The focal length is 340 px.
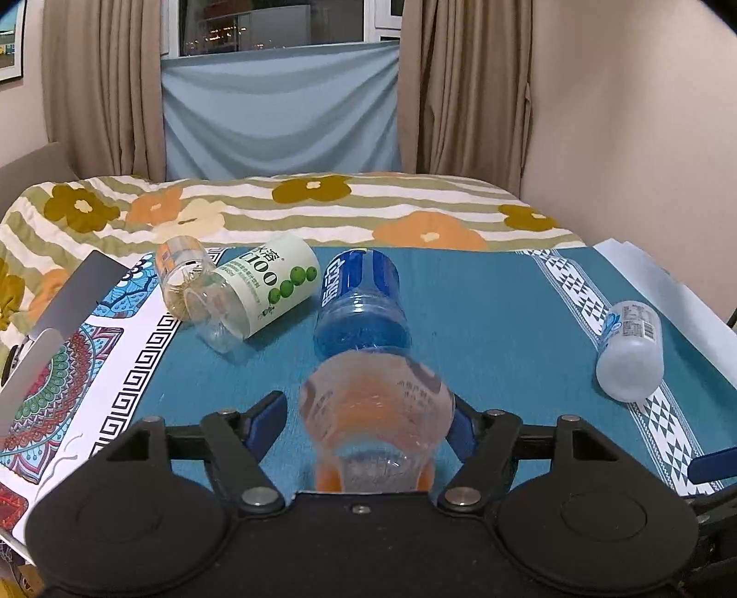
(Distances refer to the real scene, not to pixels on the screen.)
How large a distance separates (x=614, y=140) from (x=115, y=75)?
6.227 ft

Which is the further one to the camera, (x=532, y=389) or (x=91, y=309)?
(x=91, y=309)

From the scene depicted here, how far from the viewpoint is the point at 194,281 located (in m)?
0.244

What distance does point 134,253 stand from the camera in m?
0.804

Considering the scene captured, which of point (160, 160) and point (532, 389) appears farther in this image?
point (160, 160)

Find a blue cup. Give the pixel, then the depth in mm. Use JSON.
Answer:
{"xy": [363, 303], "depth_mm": 215}

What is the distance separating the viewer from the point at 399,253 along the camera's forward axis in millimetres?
399

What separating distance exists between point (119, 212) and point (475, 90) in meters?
1.487

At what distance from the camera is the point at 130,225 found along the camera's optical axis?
94.0cm

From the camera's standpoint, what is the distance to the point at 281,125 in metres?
1.346

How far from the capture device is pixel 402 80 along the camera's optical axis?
1173 millimetres

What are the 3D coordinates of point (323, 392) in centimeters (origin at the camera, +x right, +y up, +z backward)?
(-1.4, -2.7, -12.6)

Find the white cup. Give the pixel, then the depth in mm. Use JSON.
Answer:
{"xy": [631, 349], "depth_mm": 194}

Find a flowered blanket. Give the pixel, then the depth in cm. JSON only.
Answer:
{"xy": [322, 207], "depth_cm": 96.0}

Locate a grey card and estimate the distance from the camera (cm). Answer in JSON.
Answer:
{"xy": [78, 294], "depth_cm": 48.9}

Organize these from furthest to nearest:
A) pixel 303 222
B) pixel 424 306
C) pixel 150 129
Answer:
pixel 150 129, pixel 303 222, pixel 424 306

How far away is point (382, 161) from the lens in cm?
150.4

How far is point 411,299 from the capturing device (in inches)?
12.82

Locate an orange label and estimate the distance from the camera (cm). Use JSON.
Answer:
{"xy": [376, 414], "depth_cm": 11.8}

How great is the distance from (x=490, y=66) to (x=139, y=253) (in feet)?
4.928

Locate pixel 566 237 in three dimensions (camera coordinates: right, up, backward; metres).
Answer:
(0.555, 0.221, -0.795)

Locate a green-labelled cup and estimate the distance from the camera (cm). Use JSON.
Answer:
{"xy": [272, 285], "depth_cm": 25.9}

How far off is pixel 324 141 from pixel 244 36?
666 millimetres
